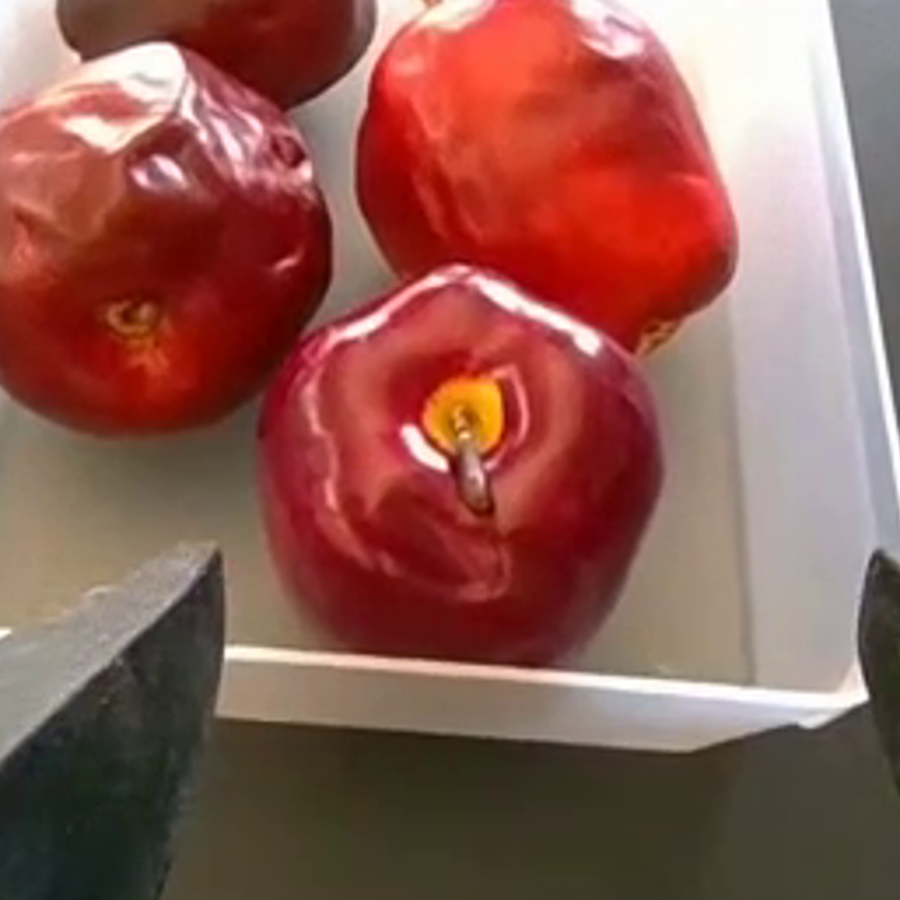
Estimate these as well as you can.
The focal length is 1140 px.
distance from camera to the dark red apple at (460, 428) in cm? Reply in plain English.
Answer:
The dark red apple at (460, 428) is at a depth of 18 cm.
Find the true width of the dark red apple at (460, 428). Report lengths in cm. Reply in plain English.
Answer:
Edge to edge, the dark red apple at (460, 428) spans 7 cm.
